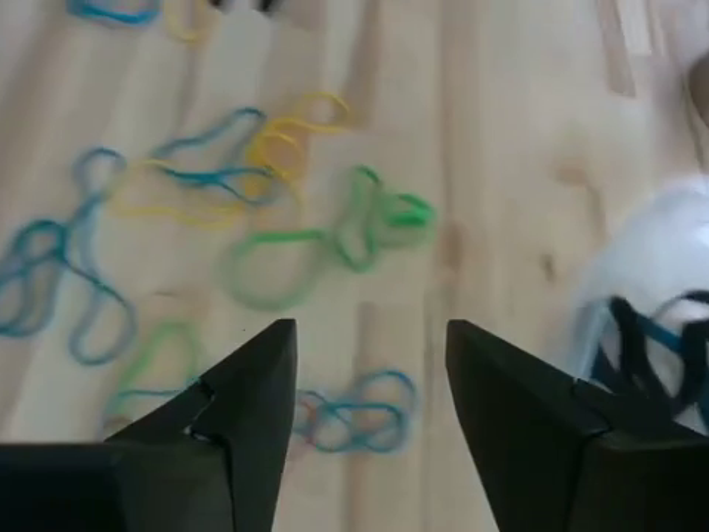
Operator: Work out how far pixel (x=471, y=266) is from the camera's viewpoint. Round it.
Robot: ~32 cm.
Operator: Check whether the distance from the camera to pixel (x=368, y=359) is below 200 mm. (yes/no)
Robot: No.
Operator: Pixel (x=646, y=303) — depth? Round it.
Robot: ~33 cm.
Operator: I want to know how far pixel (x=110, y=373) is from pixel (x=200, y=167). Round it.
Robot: ~14 cm.
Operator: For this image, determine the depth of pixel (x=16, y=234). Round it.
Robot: ~28 cm.
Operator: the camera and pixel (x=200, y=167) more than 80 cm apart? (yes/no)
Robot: No.
